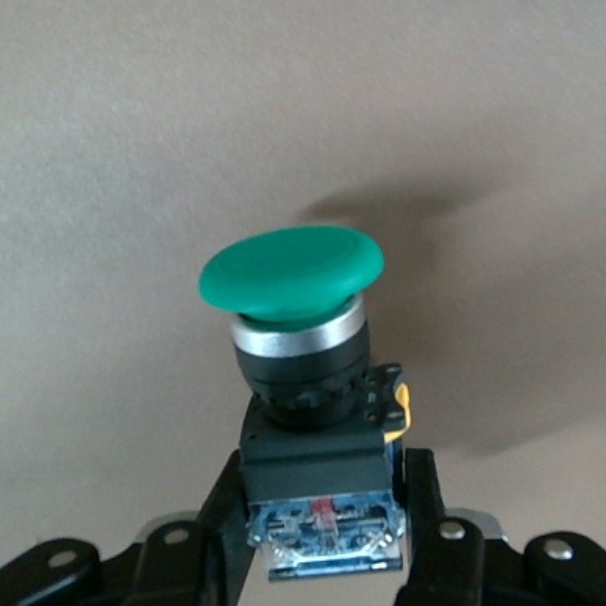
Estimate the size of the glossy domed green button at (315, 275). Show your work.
Real span ~ 3.9 cm
Endpoints: (198, 284), (382, 270)
Apparent span = sqrt((382 - 198)**2 + (284 - 270)**2) = 185 px
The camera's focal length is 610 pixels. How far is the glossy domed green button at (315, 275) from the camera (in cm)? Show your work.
Depth = focal length * real span / apparent span = 610 * 3.9 / 185 = 12.9 cm
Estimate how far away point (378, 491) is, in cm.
13.2
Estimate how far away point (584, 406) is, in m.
0.17
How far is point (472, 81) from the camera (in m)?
0.14
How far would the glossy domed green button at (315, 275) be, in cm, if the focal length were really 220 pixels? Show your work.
Depth = focal length * real span / apparent span = 220 * 3.9 / 185 = 4.6 cm
